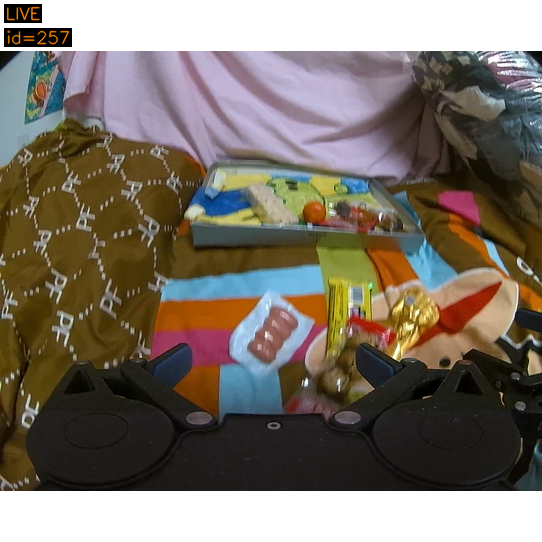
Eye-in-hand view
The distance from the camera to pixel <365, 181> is fifty-two centimetres.
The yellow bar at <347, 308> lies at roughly twenty-nine centimetres from the camera.
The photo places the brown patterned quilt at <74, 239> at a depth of twenty-four centimetres.
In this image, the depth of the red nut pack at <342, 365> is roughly twenty-four centimetres.
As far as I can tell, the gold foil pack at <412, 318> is twenty-eight centimetres from the camera.
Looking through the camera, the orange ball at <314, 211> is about thirty-seven centimetres away.
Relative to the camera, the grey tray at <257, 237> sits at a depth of thirty-three centimetres.
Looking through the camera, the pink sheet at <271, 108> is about forty-four centimetres away.
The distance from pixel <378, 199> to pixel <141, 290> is forty-eight centimetres.
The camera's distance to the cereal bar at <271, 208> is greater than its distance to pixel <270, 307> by eight centimetres.
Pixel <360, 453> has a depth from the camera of five centimetres.
